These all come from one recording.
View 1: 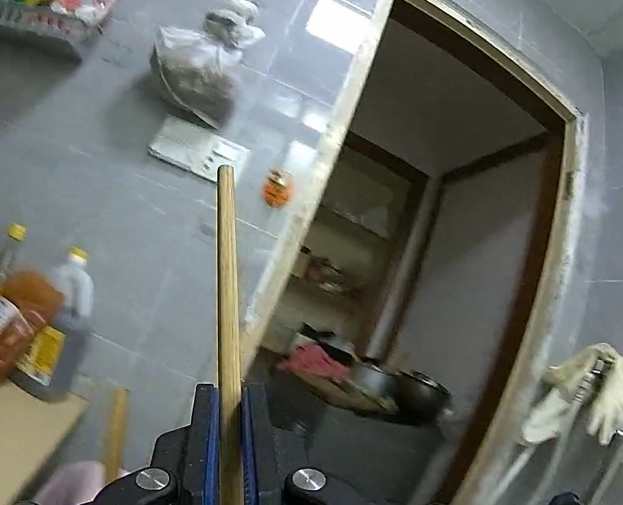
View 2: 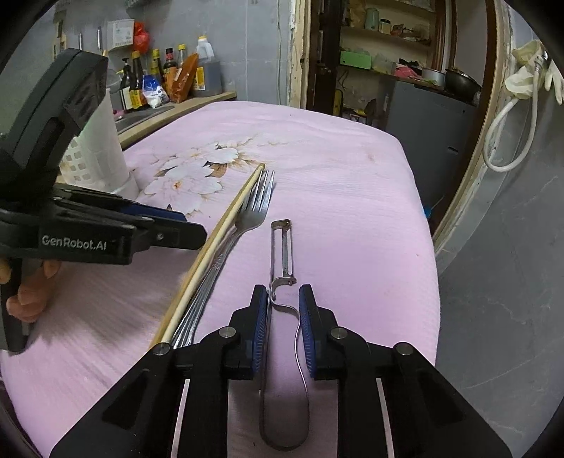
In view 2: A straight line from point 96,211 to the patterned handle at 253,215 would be 0.12 m long.
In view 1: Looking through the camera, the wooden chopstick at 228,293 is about 0.14 m away.
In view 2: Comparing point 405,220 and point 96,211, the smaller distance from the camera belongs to point 96,211.
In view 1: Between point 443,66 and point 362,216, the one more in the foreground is point 443,66.
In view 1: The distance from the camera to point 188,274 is 0.73 m.
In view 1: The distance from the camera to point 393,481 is 1.24 m.
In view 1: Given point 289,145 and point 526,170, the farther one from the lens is point 526,170.
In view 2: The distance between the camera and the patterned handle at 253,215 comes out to 0.18 m.
